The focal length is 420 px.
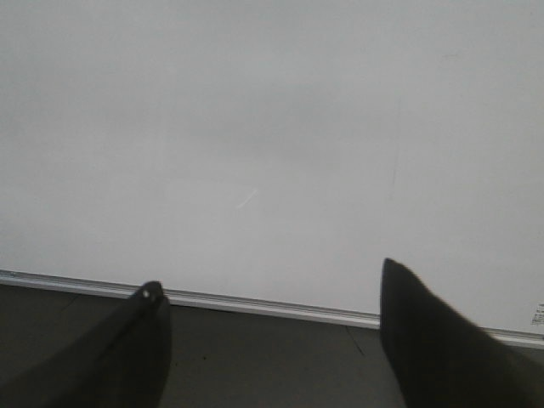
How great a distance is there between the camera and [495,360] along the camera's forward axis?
72 mm

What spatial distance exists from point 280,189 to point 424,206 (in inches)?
4.65

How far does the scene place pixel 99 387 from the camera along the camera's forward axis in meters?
0.073

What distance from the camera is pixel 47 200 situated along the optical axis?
37.8 cm

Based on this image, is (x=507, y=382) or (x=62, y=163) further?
(x=62, y=163)

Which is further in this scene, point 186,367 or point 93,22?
point 186,367

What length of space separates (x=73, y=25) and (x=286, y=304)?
0.979ft

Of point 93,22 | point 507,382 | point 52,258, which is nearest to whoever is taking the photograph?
point 507,382

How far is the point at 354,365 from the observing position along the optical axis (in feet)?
3.299

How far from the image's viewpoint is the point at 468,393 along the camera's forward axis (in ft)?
0.228

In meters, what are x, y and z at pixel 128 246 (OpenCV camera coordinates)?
(-0.132, 0.049, 0.395)

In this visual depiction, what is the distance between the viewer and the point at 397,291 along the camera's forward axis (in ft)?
0.334

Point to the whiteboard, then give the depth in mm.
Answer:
(255, 128), 322 mm

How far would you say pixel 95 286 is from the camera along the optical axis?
1.387ft

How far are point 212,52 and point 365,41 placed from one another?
0.347 feet

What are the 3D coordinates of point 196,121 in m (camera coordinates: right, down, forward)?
(-0.056, -0.057, 0.324)

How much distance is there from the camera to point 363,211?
1.145 feet
